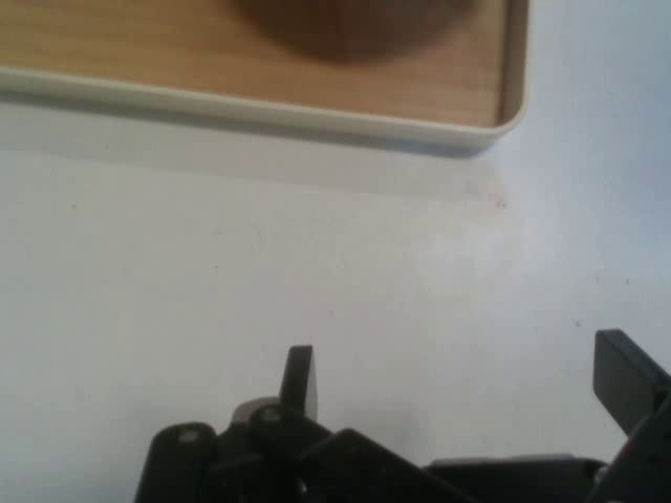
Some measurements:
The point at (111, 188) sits 30 cm from the camera.
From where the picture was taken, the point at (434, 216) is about 31 cm away.
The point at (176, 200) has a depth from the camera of 30 cm.
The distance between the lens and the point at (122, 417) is 28 cm.
